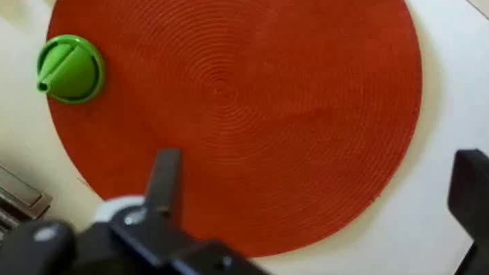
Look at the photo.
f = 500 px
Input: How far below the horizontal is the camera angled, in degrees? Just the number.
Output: 68
